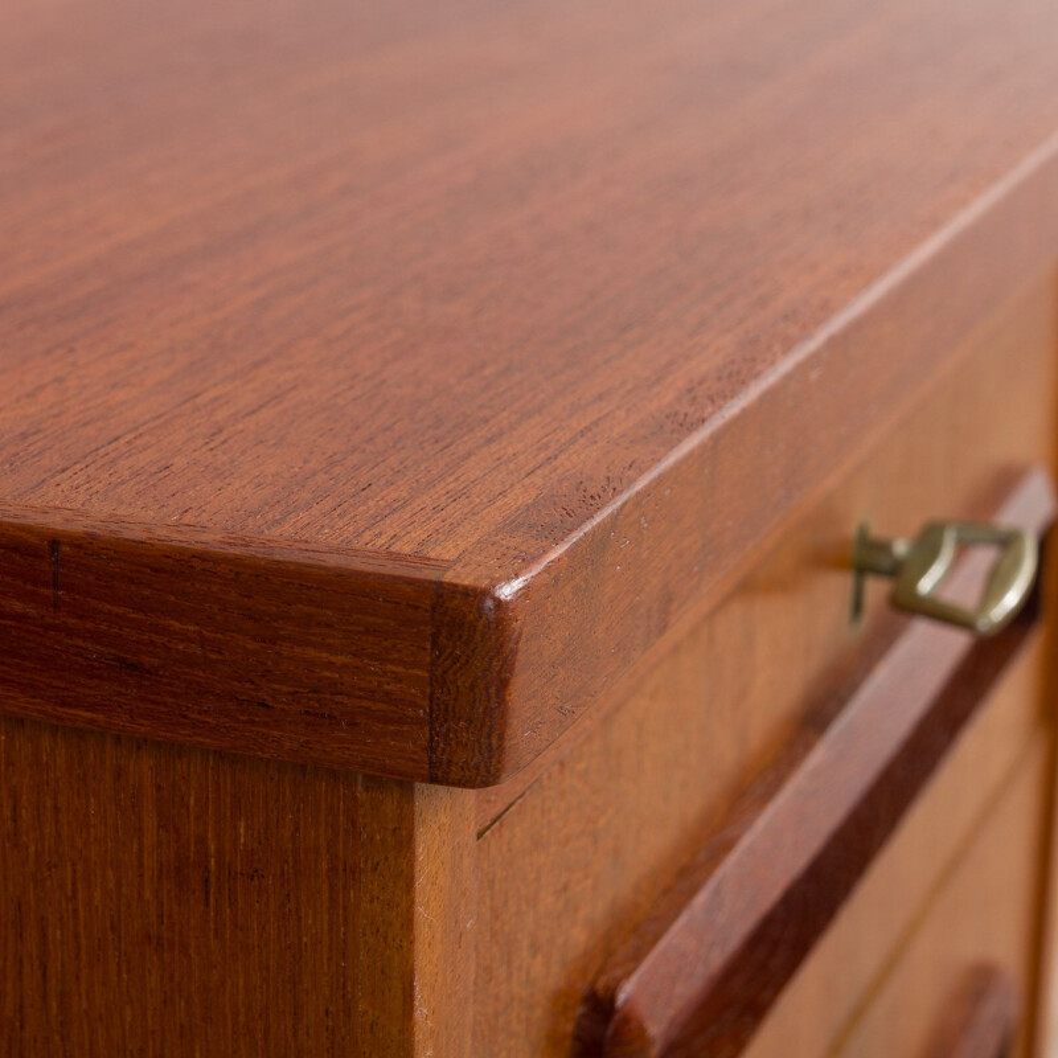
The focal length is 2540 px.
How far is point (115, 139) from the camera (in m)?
0.456
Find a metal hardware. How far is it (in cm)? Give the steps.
Location: (936, 562)
Opposite edges: (853, 564), (1034, 578)
Apparent size = sqrt((1034 - 853)^2 + (578 - 564)^2) = 182 px
Actual size: about 3.3 cm
Depth = focal length * actual size / apparent size = 2540 * 3.3 / 182 = 46.1 cm
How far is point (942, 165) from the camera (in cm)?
45.9
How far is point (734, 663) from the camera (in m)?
0.419
